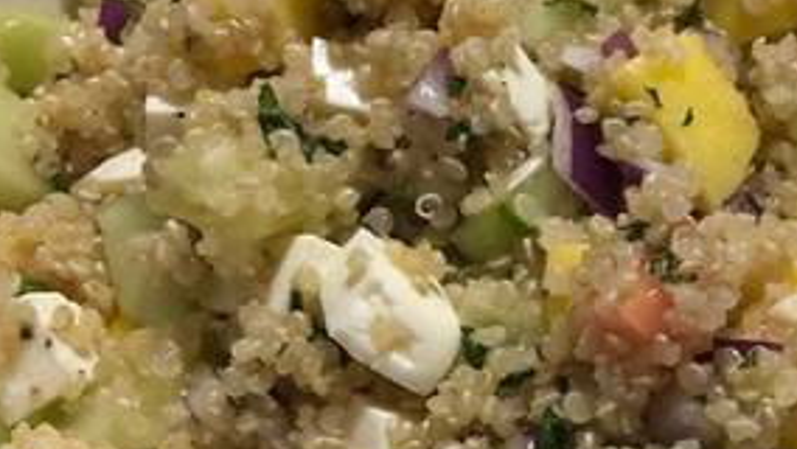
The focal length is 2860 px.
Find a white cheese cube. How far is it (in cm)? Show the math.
Pixel: (388, 315)
Endpoints: (338, 262), (441, 377)
Apparent span = sqrt((441 - 338)^2 + (377 - 262)^2) = 154 px
Real span ≈ 2.1 cm
Distance from the camera = focal length * real span / apparent span = 2860 * 2.1 / 154 = 39.0 cm
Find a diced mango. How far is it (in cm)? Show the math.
Pixel: (694, 113)
Endpoints: (652, 51), (742, 181)
Apparent span = sqrt((742 - 652)^2 + (181 - 51)^2) = 158 px
Real span ≈ 2.3 cm
Distance from the camera = focal length * real span / apparent span = 2860 * 2.3 / 158 = 41.6 cm
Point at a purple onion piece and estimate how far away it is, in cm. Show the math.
Pixel: (585, 158)
Endpoints: (554, 88), (610, 214)
Apparent span = sqrt((610 - 554)^2 + (214 - 88)^2) = 138 px
Real span ≈ 2.0 cm
Distance from the camera = focal length * real span / apparent span = 2860 * 2.0 / 138 = 41.4 cm
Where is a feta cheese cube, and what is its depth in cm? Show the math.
Pixel: (46, 354)
Endpoints: (21, 419), (68, 298)
Apparent span = sqrt((68 - 21)^2 + (419 - 298)^2) = 130 px
Real span ≈ 1.9 cm
Distance from the camera = focal length * real span / apparent span = 2860 * 1.9 / 130 = 41.8 cm
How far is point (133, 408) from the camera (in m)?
0.414
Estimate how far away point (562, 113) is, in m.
0.411
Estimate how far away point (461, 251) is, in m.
0.415
